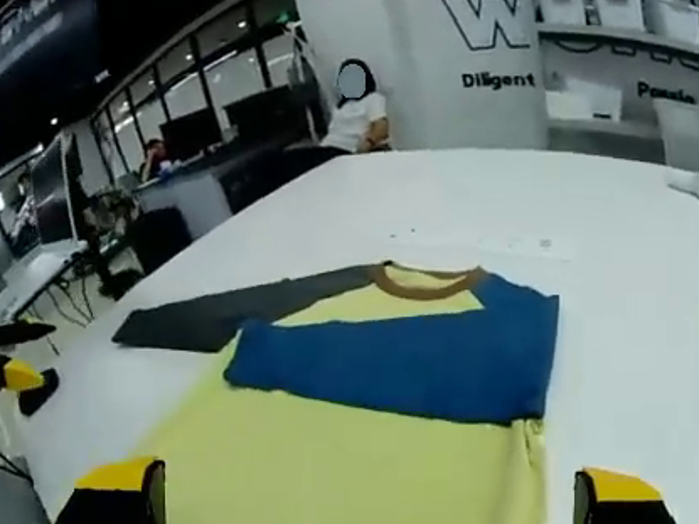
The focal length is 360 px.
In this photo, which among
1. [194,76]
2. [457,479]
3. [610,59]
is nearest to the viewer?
[457,479]

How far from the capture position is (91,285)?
3193 millimetres

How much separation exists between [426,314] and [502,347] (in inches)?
3.64

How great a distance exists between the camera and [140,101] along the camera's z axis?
4493mm

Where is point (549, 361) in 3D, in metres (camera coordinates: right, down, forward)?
(0.167, 0.079, 0.254)

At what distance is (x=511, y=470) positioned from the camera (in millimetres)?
188

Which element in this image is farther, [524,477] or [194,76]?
[194,76]

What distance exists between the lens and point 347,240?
57.4 cm

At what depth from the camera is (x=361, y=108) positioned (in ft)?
6.97

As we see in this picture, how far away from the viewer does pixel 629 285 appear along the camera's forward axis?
321 mm

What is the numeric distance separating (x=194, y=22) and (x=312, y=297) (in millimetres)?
4449

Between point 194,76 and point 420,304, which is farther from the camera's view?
point 194,76

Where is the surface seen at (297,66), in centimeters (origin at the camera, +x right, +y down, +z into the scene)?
(-39.8, -148.6, 238.1)

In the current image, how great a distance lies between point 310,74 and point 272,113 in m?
1.11

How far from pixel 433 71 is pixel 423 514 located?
274.0cm

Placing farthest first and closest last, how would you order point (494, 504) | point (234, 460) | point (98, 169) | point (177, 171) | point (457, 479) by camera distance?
point (98, 169) > point (177, 171) > point (234, 460) > point (457, 479) > point (494, 504)

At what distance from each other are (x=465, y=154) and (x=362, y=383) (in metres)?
0.83

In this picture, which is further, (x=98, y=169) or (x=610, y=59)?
(x=98, y=169)

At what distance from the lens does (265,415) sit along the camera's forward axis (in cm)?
28.6

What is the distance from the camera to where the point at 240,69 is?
3.54 meters

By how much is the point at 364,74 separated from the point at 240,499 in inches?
93.31

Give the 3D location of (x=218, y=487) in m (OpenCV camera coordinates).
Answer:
(-0.107, 0.174, 0.226)

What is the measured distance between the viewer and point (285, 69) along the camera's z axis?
10.926 feet
